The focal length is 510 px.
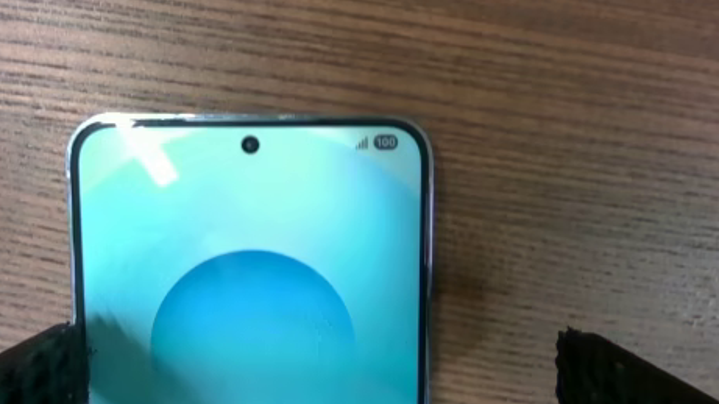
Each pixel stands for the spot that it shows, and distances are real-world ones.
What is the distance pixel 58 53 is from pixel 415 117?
75mm

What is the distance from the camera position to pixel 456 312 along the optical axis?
0.114 meters

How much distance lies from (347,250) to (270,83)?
0.038 m

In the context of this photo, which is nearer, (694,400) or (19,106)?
(694,400)

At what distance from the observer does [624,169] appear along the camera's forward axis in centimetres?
11.5

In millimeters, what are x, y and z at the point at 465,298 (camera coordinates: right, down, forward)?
(23, 21, 114)

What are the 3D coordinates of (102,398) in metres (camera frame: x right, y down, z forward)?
(-0.052, 0.040, 0.102)

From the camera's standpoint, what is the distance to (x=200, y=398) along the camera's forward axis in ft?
0.339

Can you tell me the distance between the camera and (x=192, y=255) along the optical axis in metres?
0.100

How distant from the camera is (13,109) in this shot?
3.84 inches

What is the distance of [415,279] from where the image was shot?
10.7 cm

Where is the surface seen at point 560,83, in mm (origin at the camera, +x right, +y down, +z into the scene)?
(44, -26, 111)

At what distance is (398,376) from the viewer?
109 millimetres

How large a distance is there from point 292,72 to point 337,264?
4.1cm

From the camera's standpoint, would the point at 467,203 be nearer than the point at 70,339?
No

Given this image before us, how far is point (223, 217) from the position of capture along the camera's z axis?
3.94 inches

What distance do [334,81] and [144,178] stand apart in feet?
0.142

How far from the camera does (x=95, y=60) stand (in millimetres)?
98

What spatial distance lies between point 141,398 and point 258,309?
0.098ft

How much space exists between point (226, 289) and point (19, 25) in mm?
68

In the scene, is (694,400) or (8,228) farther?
(8,228)
